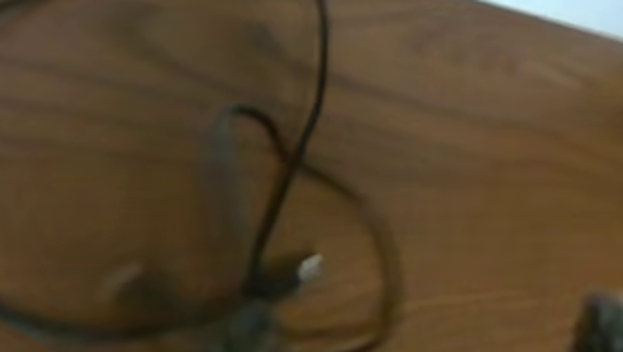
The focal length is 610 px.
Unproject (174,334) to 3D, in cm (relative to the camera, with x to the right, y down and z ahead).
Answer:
(-5.8, 6.9, 28.6)

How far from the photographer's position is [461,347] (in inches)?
13.49

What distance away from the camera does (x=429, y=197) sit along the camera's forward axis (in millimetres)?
372

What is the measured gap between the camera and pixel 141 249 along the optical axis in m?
0.294

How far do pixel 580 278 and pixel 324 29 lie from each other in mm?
243

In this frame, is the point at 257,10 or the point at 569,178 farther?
the point at 569,178

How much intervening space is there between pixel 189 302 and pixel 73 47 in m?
0.137

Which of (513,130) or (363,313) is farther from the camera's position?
(513,130)

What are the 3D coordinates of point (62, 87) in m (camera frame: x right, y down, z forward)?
(-0.115, -0.043, 0.307)

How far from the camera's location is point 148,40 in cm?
33.4

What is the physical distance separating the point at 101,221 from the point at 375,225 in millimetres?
141

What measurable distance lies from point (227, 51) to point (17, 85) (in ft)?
0.342

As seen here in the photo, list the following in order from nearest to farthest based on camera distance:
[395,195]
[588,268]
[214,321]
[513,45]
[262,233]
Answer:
[214,321] → [262,233] → [395,195] → [588,268] → [513,45]

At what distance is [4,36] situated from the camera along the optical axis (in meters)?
0.305

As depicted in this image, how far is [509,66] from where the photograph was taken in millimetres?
452

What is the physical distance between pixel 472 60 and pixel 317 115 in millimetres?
147

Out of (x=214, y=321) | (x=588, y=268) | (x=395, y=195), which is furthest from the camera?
(x=588, y=268)

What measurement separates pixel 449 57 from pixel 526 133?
0.081 metres

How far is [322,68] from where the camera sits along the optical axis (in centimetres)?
37.4

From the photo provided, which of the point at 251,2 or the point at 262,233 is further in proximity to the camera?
the point at 251,2

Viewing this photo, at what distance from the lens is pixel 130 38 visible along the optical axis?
1.083ft

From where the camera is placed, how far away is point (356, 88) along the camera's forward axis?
1.246ft

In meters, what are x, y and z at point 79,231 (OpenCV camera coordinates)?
(-0.099, 0.023, 0.287)
